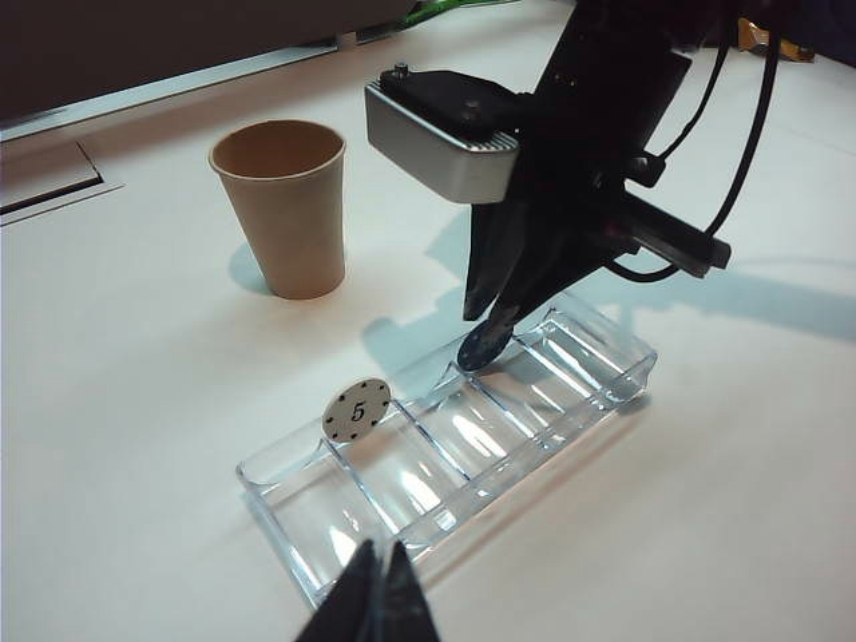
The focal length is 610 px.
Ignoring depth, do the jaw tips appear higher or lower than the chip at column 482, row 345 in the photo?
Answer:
lower
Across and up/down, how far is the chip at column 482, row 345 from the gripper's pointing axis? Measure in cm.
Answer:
right 3.0cm and down 9.0cm
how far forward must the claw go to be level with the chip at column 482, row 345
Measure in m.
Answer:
0.215m
